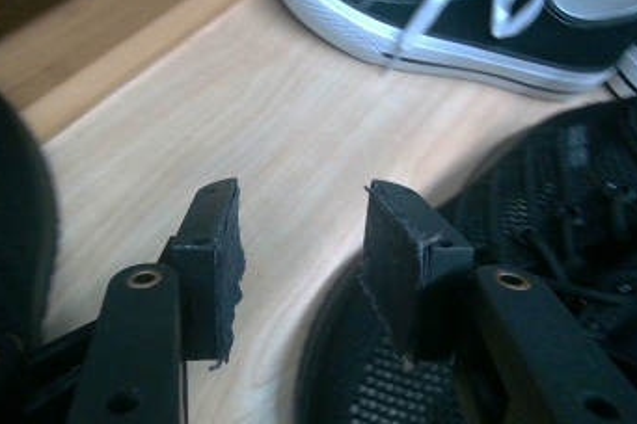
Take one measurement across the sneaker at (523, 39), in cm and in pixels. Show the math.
Actual size ~ 20.0 cm
Edges: (325, 39), (636, 39)
Size in the image = 636 - 325 = 311 px
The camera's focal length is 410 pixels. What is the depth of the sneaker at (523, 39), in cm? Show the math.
Distance = focal length * actual size / size in the image = 410 * 20.0 / 311 = 26.4 cm
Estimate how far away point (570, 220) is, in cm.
17.9
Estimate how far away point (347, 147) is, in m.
0.265
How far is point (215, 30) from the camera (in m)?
0.291
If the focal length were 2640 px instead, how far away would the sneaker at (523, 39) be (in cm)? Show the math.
Distance = focal length * actual size / size in the image = 2640 * 20.0 / 311 = 169.8 cm
